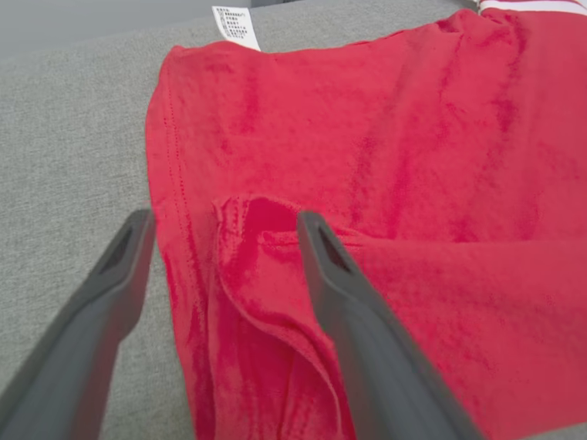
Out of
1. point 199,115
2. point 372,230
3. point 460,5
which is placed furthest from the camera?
point 460,5

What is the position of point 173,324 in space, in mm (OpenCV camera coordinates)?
(-51, 45, 158)

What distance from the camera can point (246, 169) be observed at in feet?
0.634

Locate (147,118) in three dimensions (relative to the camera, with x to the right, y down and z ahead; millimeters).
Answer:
(-86, -60, 210)

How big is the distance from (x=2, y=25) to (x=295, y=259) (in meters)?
0.545

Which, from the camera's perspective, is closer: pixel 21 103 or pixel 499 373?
pixel 499 373

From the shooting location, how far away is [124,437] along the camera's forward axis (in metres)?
0.140

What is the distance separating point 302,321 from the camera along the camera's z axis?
14.6cm

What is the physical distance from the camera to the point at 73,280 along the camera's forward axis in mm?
162

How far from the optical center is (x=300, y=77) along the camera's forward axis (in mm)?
226

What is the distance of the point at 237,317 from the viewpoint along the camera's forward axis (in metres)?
0.150

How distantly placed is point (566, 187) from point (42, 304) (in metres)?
0.258

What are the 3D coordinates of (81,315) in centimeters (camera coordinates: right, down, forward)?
(-4.0, 1.8, 6.7)

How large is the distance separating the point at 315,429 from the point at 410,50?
0.219 meters

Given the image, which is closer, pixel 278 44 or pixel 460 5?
pixel 278 44

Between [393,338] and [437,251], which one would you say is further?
[437,251]

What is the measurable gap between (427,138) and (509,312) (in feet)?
0.313

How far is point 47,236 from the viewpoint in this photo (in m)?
0.170

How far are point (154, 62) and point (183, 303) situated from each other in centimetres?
16.9

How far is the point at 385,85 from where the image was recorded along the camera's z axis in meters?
0.229

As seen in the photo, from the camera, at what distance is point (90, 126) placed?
20.6cm

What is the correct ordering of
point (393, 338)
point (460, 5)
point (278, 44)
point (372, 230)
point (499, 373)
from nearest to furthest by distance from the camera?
1. point (393, 338)
2. point (499, 373)
3. point (372, 230)
4. point (278, 44)
5. point (460, 5)

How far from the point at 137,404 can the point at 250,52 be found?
19.1 cm
